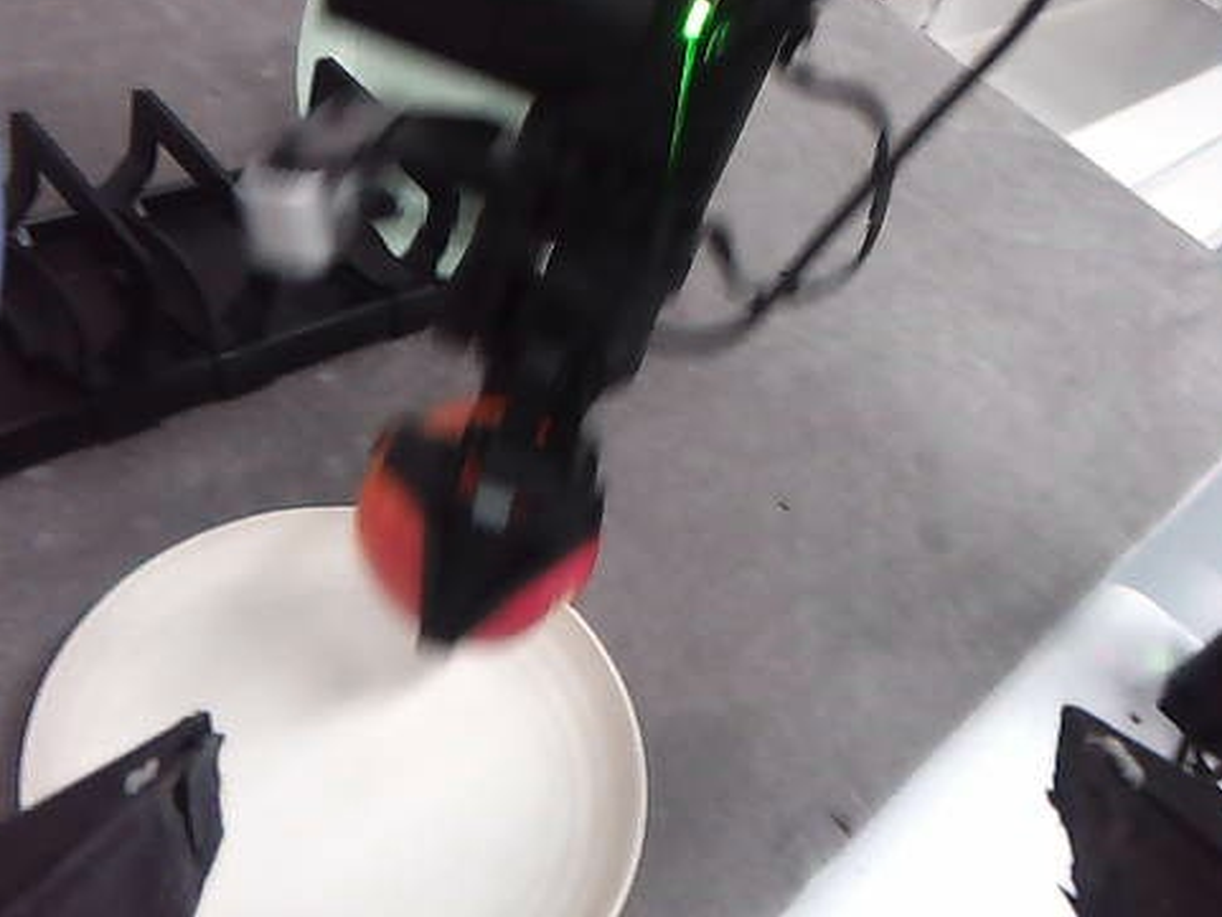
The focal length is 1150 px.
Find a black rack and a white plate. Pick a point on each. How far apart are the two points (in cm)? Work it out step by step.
Black rack: pixel (135, 318), depth ≈ 45.0 cm
White plate: pixel (435, 814), depth ≈ 41.0 cm
Difference in the image plane ≈ 21.9 cm
Depth difference = 45.0 - 41.0 = 4.0 cm
Distance = √(difference in the image plane² + depth difference²) = √(21.9² + 4.0²) = 22.3 cm
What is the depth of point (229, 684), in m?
0.416
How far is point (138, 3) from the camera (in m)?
0.661
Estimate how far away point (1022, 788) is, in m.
0.505
